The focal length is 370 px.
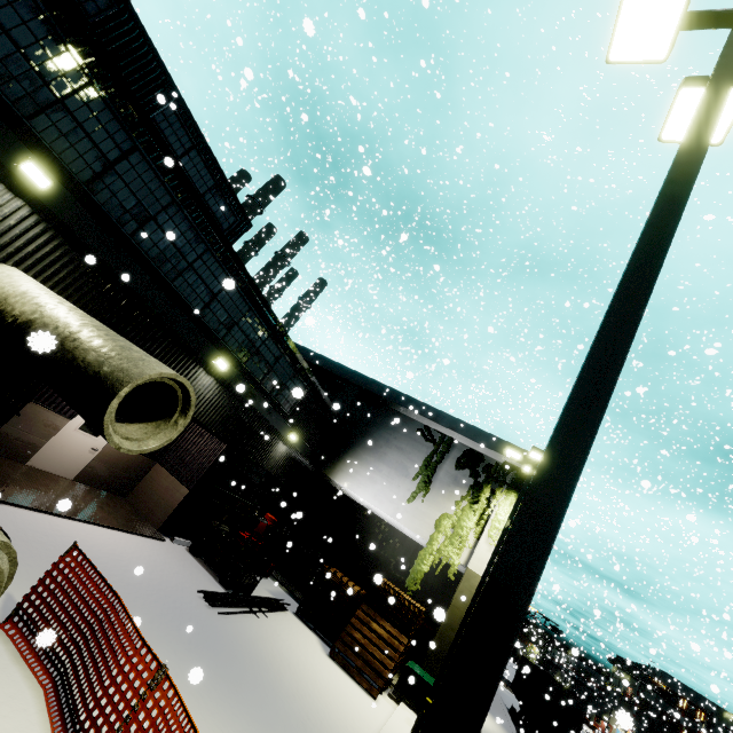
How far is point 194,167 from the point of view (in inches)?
467

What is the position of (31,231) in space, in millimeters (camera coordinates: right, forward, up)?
(-6284, 6875, 2524)

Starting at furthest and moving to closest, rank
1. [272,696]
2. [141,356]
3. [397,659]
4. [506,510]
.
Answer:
[506,510], [397,659], [272,696], [141,356]

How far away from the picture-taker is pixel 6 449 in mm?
9523

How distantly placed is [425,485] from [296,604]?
25.0ft

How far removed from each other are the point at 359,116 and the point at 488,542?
16043 millimetres

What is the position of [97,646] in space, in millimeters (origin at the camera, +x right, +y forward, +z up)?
(-3341, 4559, -3483)

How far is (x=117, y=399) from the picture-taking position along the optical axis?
3945mm

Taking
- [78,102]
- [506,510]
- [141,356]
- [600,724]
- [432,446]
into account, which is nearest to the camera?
[141,356]

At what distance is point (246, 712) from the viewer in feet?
22.1

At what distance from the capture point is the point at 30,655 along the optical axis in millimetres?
4863

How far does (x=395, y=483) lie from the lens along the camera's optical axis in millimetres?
18375

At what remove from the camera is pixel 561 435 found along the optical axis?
1850 mm

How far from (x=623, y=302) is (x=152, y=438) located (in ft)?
16.5

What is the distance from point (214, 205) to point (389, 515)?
15123mm

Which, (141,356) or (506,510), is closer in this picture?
(141,356)

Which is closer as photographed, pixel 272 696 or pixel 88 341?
pixel 88 341

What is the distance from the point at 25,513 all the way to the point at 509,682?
54353 millimetres

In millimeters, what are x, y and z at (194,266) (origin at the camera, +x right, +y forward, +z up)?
(-4655, 9898, 2707)

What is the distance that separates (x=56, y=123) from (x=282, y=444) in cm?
1245

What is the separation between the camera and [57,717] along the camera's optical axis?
4.34 meters

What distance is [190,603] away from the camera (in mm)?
9203
